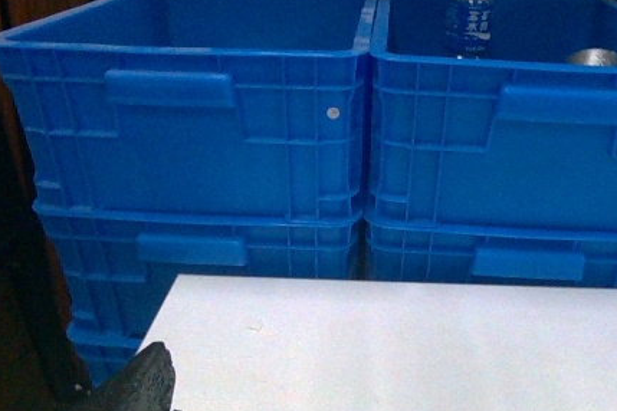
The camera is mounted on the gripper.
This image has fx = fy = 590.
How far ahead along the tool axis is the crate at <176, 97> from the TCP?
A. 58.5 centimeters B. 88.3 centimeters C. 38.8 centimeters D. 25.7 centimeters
C
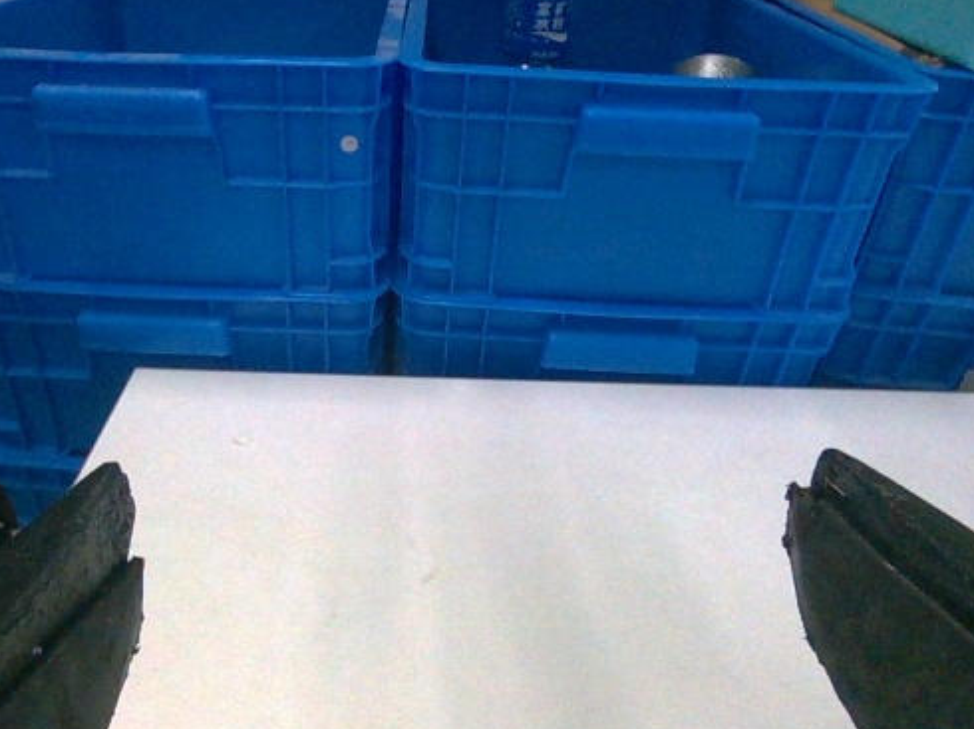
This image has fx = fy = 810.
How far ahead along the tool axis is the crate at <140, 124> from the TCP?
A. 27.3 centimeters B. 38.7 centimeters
B
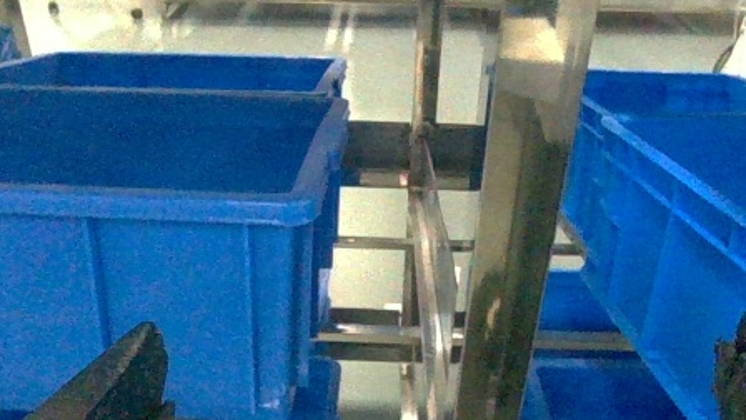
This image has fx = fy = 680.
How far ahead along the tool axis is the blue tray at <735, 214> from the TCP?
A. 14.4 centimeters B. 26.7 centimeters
B
